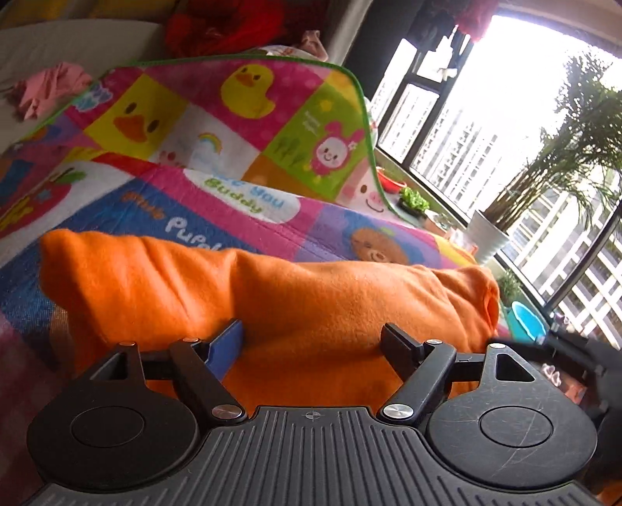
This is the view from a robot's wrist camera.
foreground pick, the spot at pixel (548, 293) vs the spot at pixel (261, 60) ... The spot at pixel (261, 60)
closest to lens, the spot at pixel (266, 481) or the spot at pixel (476, 104) ... The spot at pixel (266, 481)
camera depth of the spot at pixel (111, 368) ... 0.073 meters
the spot at pixel (120, 352) vs the spot at pixel (228, 46) closest ... The spot at pixel (120, 352)
line length the spot at pixel (476, 104) to the spot at pixel (228, 46) ... 2.378 meters
Euclidean the spot at pixel (111, 368)–the spot at pixel (548, 293) ... 2.278 meters
